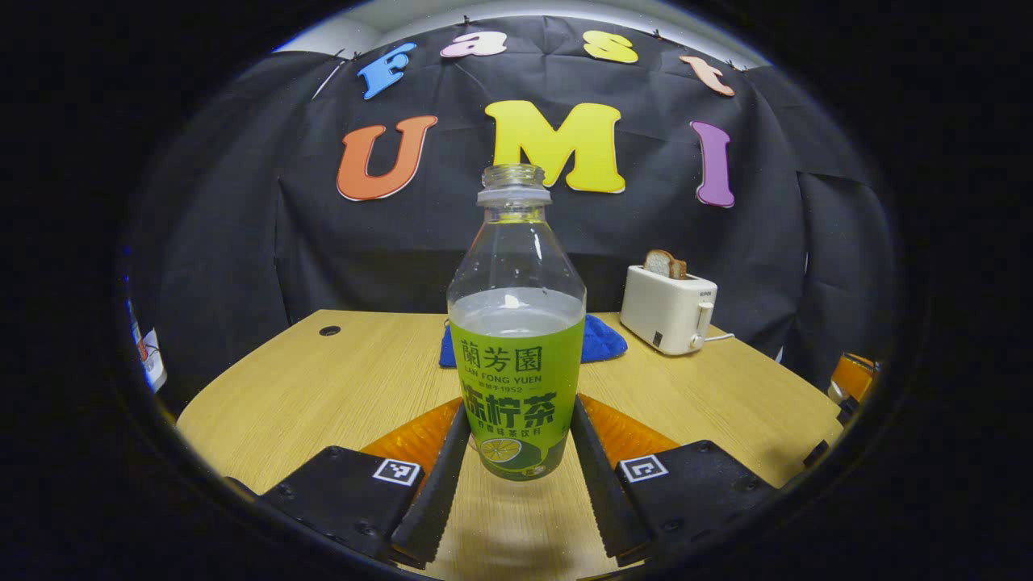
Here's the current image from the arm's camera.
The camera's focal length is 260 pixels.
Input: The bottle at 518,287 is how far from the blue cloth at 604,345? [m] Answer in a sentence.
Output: The blue cloth at 604,345 and the bottle at 518,287 are 0.372 m apart.
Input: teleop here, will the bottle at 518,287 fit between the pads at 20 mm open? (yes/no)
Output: No
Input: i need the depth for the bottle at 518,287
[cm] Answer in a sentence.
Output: Relative to the camera, the bottle at 518,287 sits at a depth of 9.2 cm.
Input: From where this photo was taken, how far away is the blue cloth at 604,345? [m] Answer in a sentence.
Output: The blue cloth at 604,345 appears at a camera distance of 0.416 m.
